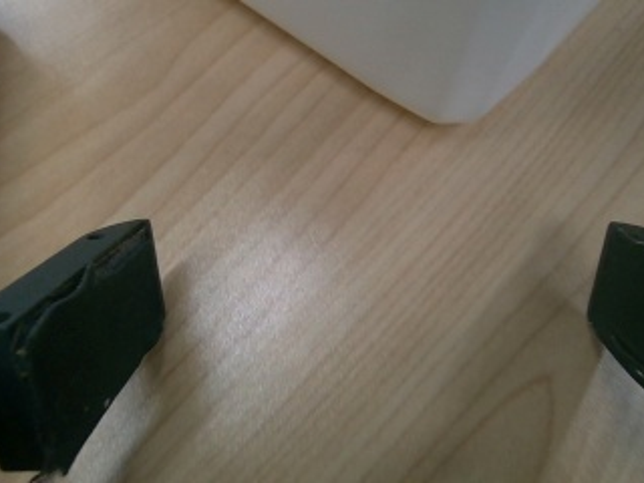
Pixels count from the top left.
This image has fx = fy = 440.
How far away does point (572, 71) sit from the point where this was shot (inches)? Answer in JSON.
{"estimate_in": 4.9}
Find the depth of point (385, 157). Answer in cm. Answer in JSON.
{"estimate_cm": 11.5}
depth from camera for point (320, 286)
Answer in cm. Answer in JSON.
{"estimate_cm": 10.2}
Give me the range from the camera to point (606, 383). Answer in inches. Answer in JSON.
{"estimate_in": 3.6}
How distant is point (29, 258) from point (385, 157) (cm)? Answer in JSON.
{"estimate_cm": 9.0}
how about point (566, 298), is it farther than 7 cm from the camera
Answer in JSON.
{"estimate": true}
